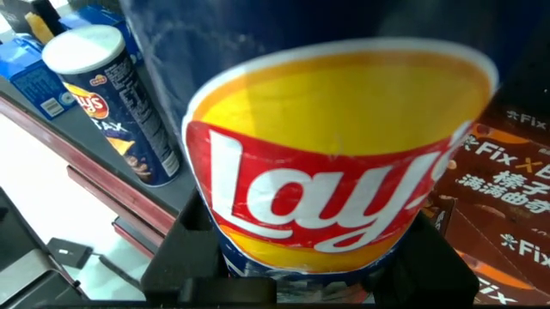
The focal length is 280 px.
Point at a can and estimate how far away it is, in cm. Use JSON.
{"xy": [84, 54], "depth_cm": 25.8}
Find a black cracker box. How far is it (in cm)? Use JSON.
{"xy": [31, 15], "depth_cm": 52.5}
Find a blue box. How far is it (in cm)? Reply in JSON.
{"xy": [92, 15], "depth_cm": 52.8}
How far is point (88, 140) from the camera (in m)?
0.476
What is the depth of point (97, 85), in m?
0.266
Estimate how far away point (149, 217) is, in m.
0.417
